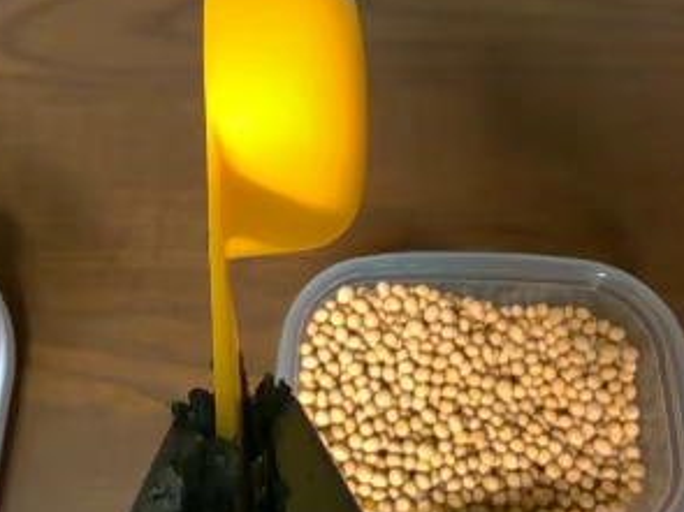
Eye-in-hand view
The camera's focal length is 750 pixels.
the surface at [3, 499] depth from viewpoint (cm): 37.7
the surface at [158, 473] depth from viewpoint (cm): 8.1
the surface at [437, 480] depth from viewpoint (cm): 32.0
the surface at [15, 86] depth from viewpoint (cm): 46.1
